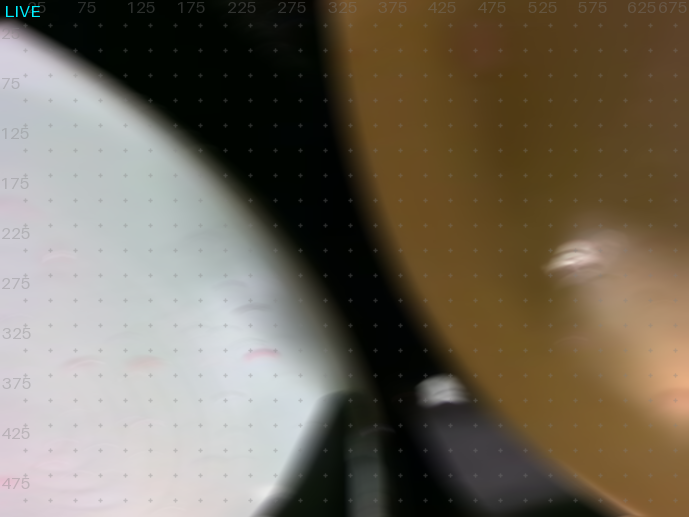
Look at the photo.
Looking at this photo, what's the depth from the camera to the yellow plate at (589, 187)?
roughly 75 mm
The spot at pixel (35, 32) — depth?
roughly 81 mm
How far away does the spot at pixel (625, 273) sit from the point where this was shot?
roughly 80 mm
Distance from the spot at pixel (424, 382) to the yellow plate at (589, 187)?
roughly 49 mm
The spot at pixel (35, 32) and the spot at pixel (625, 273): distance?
roughly 111 mm
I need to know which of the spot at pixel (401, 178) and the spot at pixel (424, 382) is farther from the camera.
the spot at pixel (424, 382)
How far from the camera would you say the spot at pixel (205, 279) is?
roughly 93 mm
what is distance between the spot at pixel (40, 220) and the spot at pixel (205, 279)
roughly 35 mm
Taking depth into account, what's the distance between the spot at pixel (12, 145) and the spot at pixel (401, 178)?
roughly 73 mm
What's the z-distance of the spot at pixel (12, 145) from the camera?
roughly 88 mm
